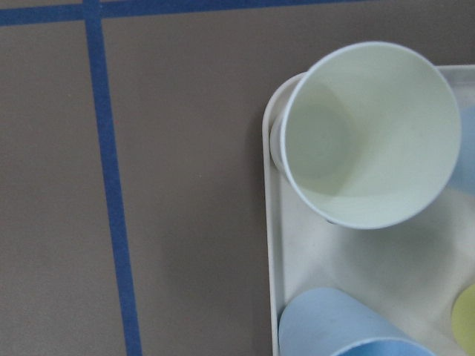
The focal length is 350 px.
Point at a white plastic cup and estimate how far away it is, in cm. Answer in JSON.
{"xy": [365, 133], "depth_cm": 21.3}
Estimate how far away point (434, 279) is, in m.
0.237
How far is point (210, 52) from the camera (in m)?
0.215
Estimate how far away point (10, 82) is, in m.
0.206
